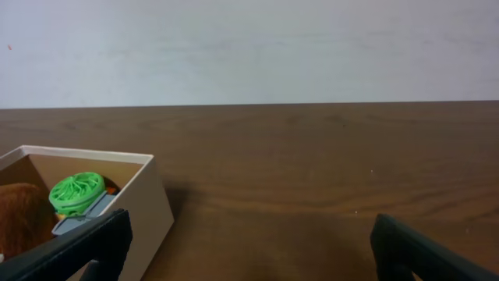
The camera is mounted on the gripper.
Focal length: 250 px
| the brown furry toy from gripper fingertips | 10.3 inches |
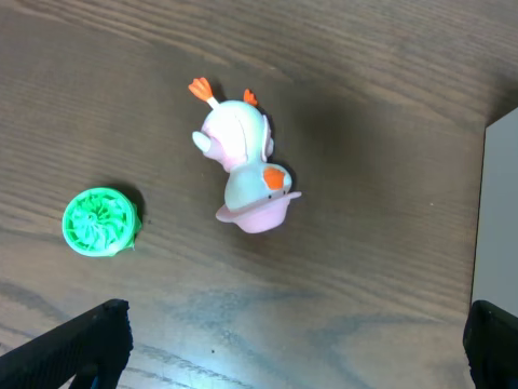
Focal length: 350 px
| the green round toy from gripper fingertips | 8.4 inches |
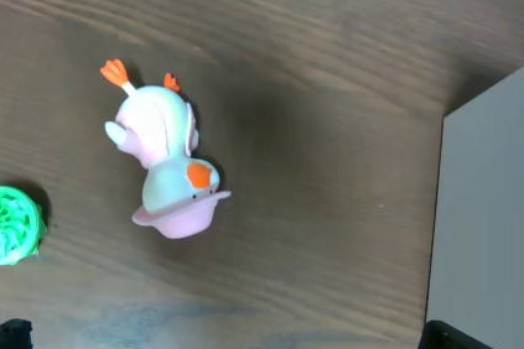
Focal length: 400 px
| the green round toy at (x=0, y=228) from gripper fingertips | 8.4 inches |
